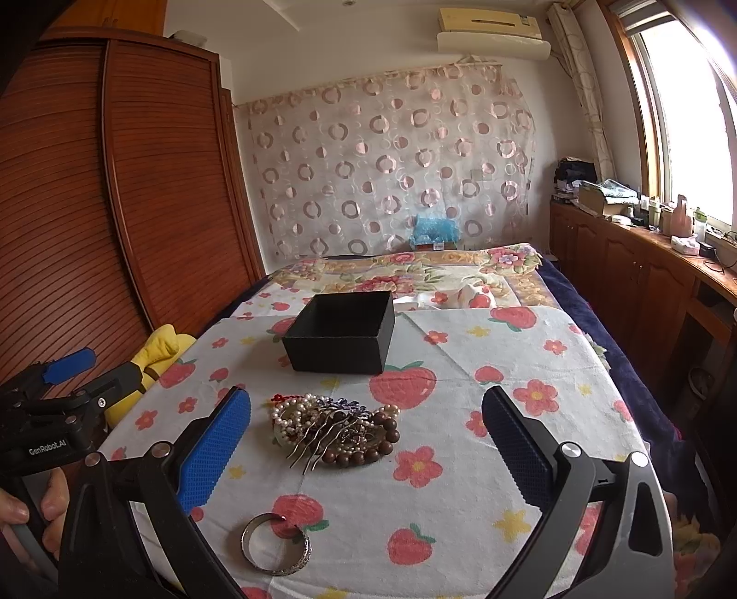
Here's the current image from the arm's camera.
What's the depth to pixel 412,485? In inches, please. 8 in
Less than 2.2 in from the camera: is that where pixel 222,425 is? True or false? false
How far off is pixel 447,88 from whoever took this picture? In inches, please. 60 in
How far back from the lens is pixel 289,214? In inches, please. 86 in
